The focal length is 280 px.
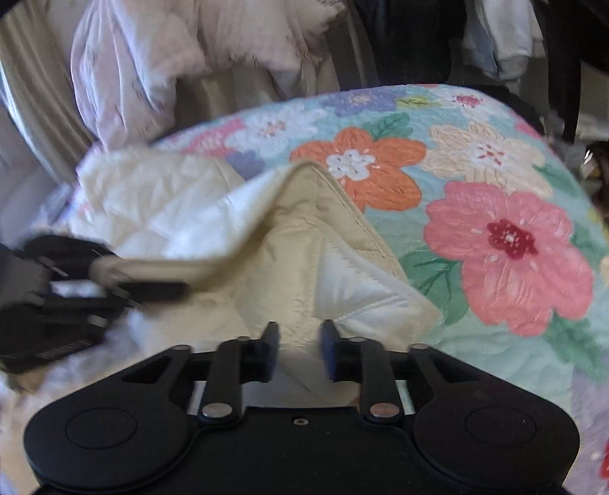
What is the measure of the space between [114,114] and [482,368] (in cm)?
82.1

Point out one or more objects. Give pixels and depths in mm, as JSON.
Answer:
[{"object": "bedspread", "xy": [506, 244], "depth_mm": 168}]

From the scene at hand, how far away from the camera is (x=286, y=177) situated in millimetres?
165

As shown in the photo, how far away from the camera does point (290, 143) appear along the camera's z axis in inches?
13.59

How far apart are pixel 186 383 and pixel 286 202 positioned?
123 millimetres

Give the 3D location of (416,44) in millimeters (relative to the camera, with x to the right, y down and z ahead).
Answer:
(290, -545, 494)

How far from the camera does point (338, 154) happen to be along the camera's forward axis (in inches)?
11.57

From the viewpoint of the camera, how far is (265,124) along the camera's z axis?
0.414m

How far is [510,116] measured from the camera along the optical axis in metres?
0.275

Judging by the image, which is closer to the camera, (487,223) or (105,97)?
(487,223)

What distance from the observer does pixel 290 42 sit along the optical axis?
0.477 meters

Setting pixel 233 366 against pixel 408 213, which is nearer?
pixel 233 366

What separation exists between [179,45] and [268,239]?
0.549 meters

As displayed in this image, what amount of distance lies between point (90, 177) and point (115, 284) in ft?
1.012

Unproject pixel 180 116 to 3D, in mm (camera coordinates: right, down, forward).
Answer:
(-311, -402, 639)

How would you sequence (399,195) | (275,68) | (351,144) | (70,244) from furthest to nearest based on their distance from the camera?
(275,68)
(351,144)
(399,195)
(70,244)

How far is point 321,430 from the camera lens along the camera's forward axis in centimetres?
5.4

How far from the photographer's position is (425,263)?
0.589 feet
